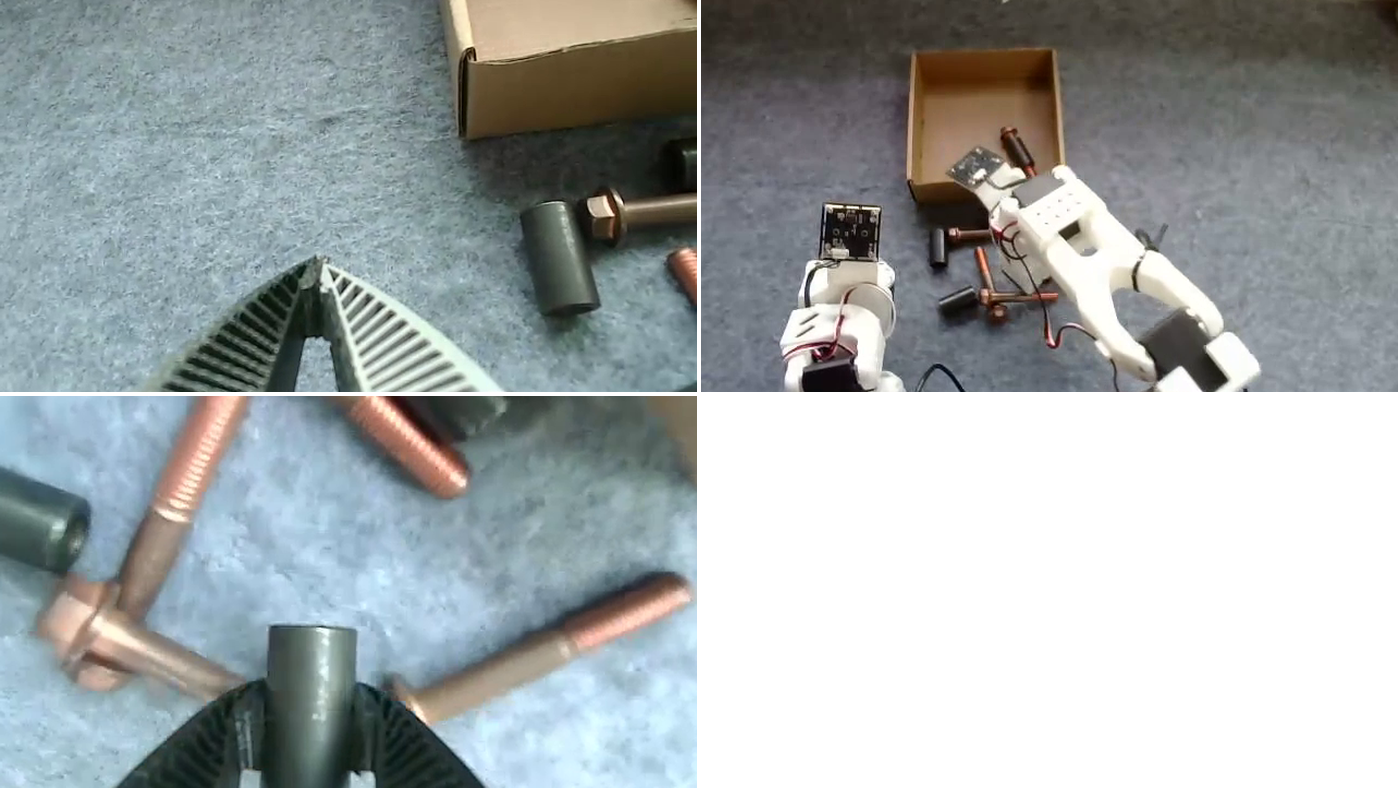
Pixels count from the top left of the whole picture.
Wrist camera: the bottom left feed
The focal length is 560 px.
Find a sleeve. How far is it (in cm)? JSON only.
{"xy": [310, 660], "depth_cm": 10.9}
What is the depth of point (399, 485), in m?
0.12
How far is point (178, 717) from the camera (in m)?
0.15
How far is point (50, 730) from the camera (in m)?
0.15
